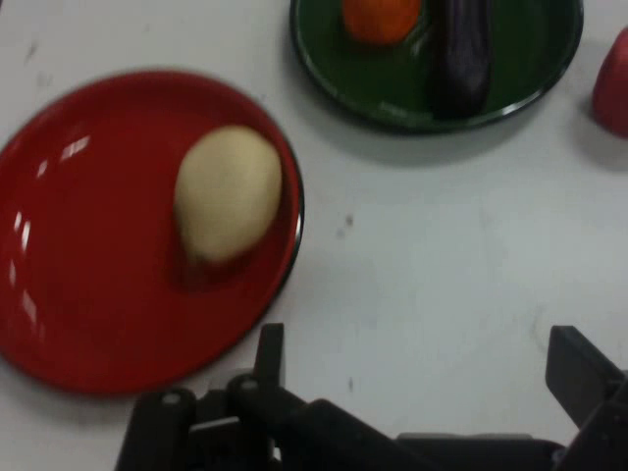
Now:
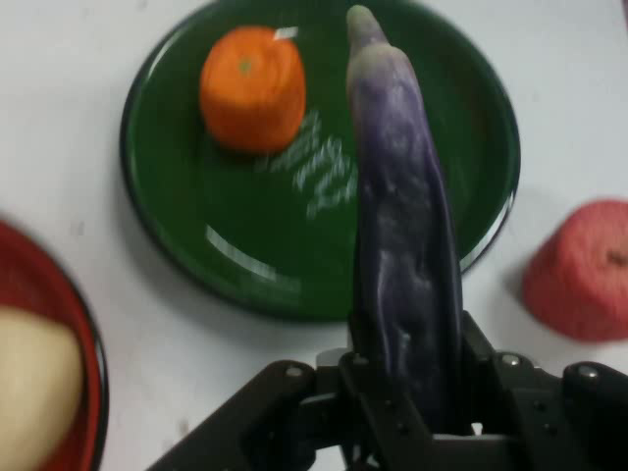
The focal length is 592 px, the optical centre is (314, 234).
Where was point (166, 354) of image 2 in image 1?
[329, 173]
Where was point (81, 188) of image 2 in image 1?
[257, 75]
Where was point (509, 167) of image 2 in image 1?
[575, 18]
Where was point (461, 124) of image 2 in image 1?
[535, 0]
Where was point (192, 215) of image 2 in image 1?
[338, 81]
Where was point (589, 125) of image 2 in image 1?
out of view
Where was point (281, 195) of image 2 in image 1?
[400, 64]
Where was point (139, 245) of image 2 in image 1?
[302, 107]
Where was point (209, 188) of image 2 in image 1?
[347, 65]
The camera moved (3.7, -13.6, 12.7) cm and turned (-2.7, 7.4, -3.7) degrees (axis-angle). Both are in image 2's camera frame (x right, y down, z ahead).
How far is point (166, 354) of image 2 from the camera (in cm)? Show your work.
Same point in image 1: (329, 173)
Lens distortion: small
With the camera's turn undone = (329, 173) rotated by (2.7, -7.4, 3.7) degrees = (257, 143)
Disparity in y = 143 - 354 = -211 px
Pixels from centre = 143 - 234 = -91 px
Depth = (focal length * move down - pixels from centre * move ahead) / disparity = (592 * (-13.6) - (-91) * 12.7) / (-211) = (-8051.2 - (-1155.7)) / (-211) = -6895.5 / (-211) = 32.7 cm
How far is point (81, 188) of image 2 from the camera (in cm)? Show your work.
Same point in image 1: (257, 75)
Lens distortion: small
With the camera's turn undone = (257, 75) rotated by (2.7, -7.4, 3.7) degrees = (189, 35)
Disparity in y = 35 - 188 = -153 px
Pixels from centre = 35 - 234 = -199 px
Depth = (focal length * move down - pixels from centre * move ahead) / disparity = (592 * (-13.6) - (-199) * 12.7) / (-153) = (-8051.2 - (-2527.3)) / (-153) = -5523.9 / (-153) = 36.1 cm
